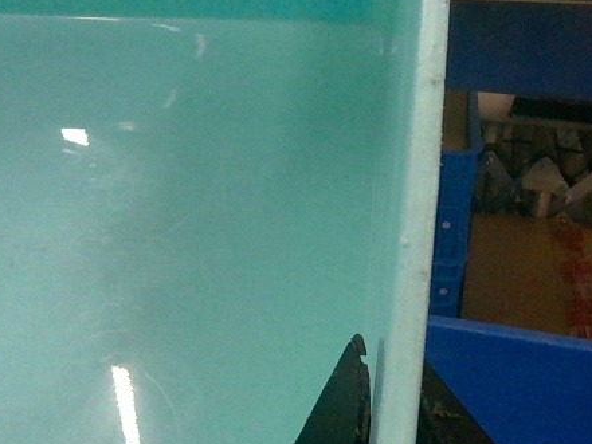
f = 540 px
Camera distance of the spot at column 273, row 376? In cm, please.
Roughly 15.1 centimetres.

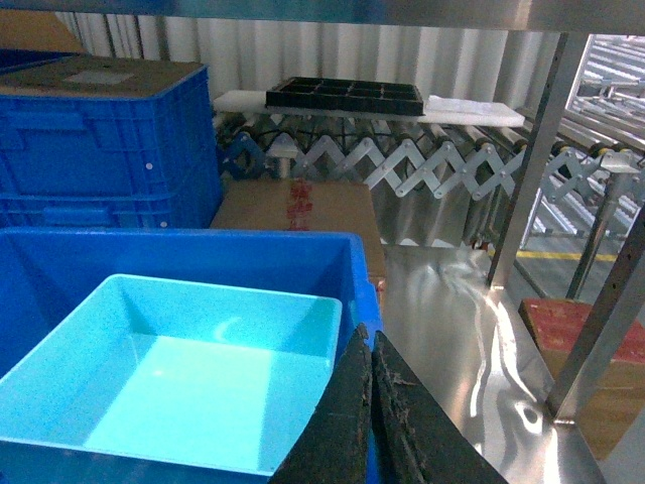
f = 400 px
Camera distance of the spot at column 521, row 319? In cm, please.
Roughly 105.7 centimetres.

